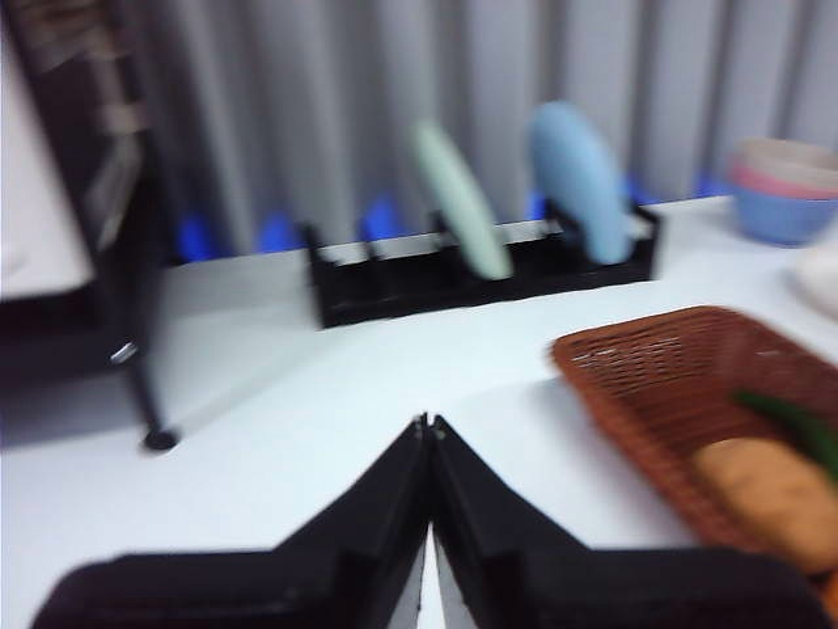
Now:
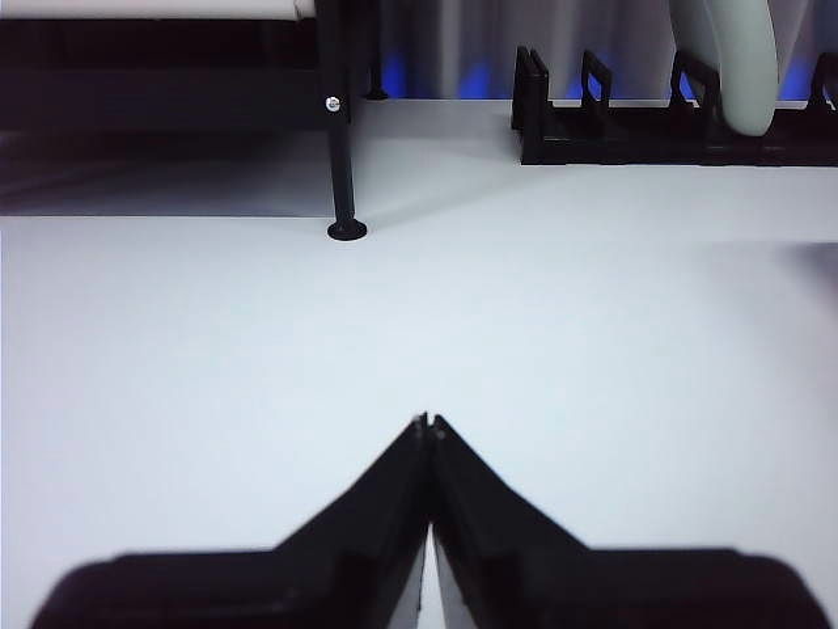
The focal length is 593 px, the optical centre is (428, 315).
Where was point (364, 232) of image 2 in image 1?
[176, 440]
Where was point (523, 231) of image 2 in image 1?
[323, 408]
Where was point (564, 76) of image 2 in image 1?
[347, 224]
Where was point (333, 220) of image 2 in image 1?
[143, 430]
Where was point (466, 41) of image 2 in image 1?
[257, 204]
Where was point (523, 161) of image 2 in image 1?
[322, 325]
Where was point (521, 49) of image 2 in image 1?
[304, 222]
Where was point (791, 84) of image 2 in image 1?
[533, 208]
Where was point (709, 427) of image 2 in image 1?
hidden
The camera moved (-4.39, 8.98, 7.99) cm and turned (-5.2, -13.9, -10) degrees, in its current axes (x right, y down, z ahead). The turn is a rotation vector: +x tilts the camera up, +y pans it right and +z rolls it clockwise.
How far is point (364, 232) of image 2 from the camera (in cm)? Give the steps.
In image 1: (176, 440)
Lens distortion: small
Without the rotation = (176, 440) rotated by (5.2, 13.9, 10) degrees = (323, 348)
Shift in y = 348 - 232 = 116 px
Pixels from centre = 348 - 315 = 33 px
Depth = (focal length · move down - pixels from centre · move ahead) / shift = (593 · 8.98 - 33 · 7.99) / 116 = (5325.14 - 263.67) / 116 = 5061.47 / 116 = 43.6 cm
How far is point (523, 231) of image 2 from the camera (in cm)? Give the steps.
In image 1: (323, 408)
Lens distortion: small
Without the rotation = (323, 408) rotated by (5.2, 13.9, 10) degrees = (458, 346)
Shift in y = 346 - 231 = 115 px
Pixels from centre = 346 - 315 = 31 px
Depth = (focal length · move down - pixels from centre · move ahead) / shift = (593 · 8.98 - 31 · 7.99) / 115 = (5325.14 - 247.69) / 115 = 5077.45 / 115 = 44.2 cm
